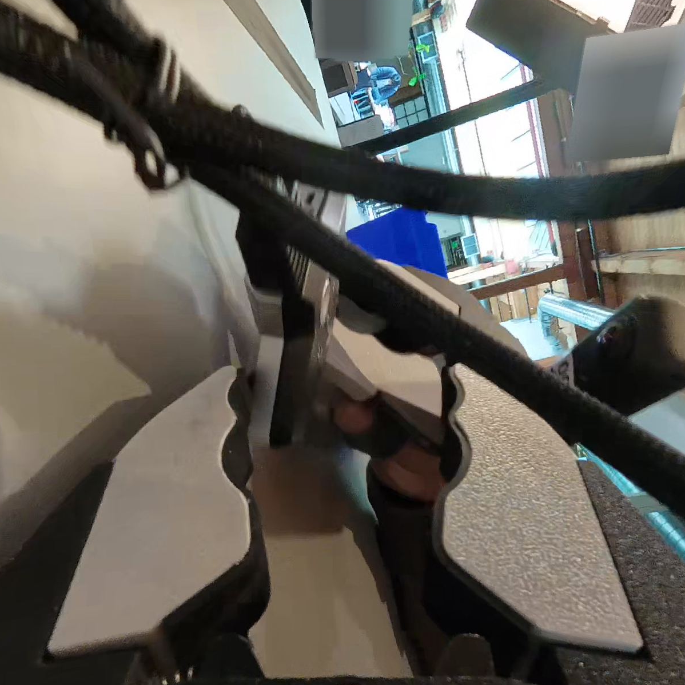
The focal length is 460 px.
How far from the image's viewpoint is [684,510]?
0.065m

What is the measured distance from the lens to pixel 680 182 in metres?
0.066

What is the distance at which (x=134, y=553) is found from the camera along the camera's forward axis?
0.225 feet

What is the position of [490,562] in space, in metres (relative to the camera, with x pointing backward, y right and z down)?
(-0.066, 0.023, 0.035)

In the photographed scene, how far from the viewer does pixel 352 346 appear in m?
0.203

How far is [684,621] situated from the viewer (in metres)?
0.057

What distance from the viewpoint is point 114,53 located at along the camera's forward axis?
0.230 feet

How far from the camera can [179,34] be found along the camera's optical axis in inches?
9.43

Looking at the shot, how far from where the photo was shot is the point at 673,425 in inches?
146.29

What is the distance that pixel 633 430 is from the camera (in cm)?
7.0
